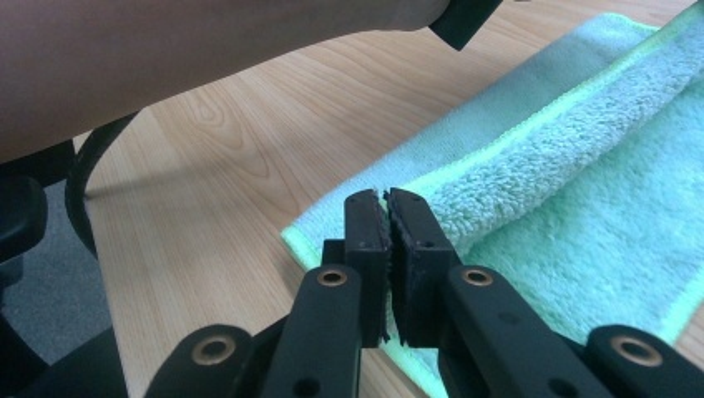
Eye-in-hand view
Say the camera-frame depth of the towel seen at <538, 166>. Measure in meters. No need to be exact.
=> 0.13 meters.
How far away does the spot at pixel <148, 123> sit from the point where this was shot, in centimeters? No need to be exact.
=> 28 centimeters.
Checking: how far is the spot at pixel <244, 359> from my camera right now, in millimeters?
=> 52 millimeters.
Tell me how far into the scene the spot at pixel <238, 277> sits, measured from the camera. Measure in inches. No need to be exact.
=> 7 inches.
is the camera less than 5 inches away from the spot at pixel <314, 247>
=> No.
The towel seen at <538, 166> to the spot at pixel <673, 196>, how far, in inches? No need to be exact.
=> 3 inches.
